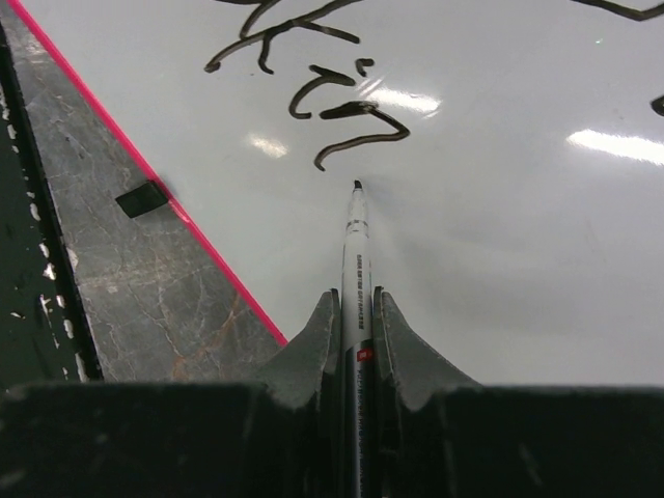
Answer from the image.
Is point (535, 76) or is point (24, 380) the farther one from the camera?
Point (24, 380)

If you stretched a string from point (411, 78) straight to point (334, 121), how long would it be? A rough figure will do. Spell it out.
Thirty-six millimetres

Determine the additional camera distance of point (218, 295) over point (286, 197). A rough figure will do. Spell it out.
Sixty-six millimetres

How far from the camera would you say point (334, 121) is? A rough figure will do. Spell it out.
One hundred eighty-four millimetres

Where along the depth axis is point (647, 370), counting from the camera? A rough figure will do. Spell it out.
One hundred eighty-eight millimetres

What is the depth value of point (411, 78)? A rough figure will do. Spell it out.
One hundred sixty-four millimetres

How far is point (535, 76) away from point (647, 370)? A rough figure will do. Spell it out.
One hundred thirty-nine millimetres

